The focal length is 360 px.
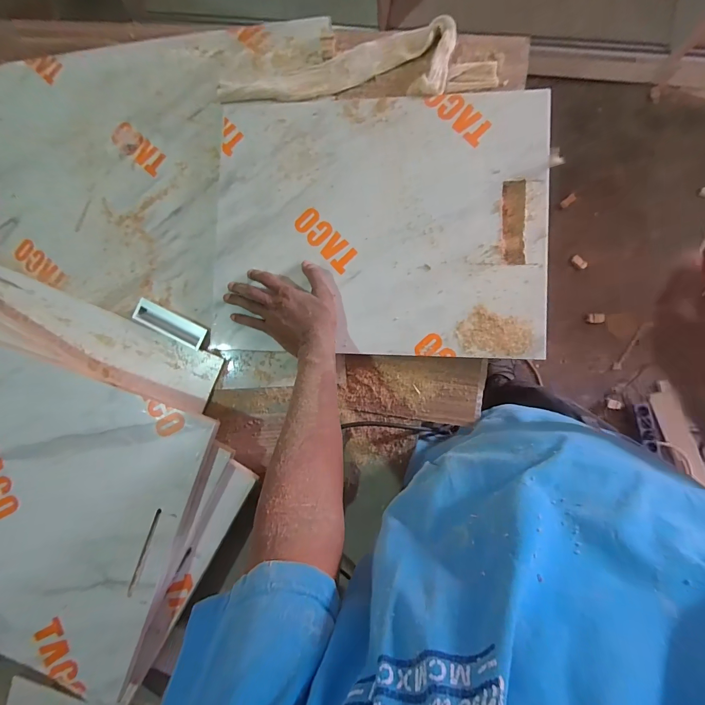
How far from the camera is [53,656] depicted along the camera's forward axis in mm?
498

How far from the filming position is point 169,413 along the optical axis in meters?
0.508

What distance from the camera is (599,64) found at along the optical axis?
1328mm

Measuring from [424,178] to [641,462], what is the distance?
449mm

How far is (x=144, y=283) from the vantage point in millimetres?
612

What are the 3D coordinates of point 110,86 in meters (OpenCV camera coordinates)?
(-0.443, -0.487, 0.652)

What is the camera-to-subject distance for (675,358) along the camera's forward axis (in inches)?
12.95

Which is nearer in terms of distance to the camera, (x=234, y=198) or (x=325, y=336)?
(x=325, y=336)

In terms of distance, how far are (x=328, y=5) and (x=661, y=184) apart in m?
1.476

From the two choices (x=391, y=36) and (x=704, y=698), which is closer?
(x=704, y=698)

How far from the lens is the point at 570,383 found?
51.17 inches

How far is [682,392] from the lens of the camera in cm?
32.7

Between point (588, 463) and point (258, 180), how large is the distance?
0.569 metres

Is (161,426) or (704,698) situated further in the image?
(161,426)

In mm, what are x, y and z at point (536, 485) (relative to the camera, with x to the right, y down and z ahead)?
(140, 101, 271)

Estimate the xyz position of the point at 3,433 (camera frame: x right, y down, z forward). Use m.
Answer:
(-0.559, 0.130, 0.570)

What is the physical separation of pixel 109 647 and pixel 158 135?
79.2cm

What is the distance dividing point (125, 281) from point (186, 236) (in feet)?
0.445

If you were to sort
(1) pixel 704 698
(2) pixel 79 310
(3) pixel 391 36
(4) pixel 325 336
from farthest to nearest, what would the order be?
(2) pixel 79 310 → (3) pixel 391 36 → (4) pixel 325 336 → (1) pixel 704 698

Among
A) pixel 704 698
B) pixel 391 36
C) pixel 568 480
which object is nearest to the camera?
pixel 704 698

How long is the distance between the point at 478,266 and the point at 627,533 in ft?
1.234

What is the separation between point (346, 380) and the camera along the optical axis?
555mm

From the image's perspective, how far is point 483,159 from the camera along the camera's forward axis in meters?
0.526
